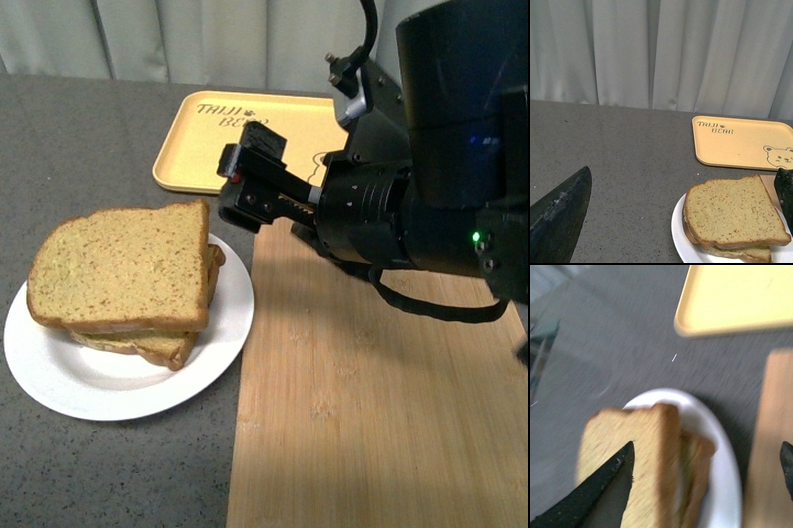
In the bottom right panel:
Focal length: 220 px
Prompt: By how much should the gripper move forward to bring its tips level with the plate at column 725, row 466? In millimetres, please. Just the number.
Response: 48

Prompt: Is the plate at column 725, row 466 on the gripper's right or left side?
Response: right

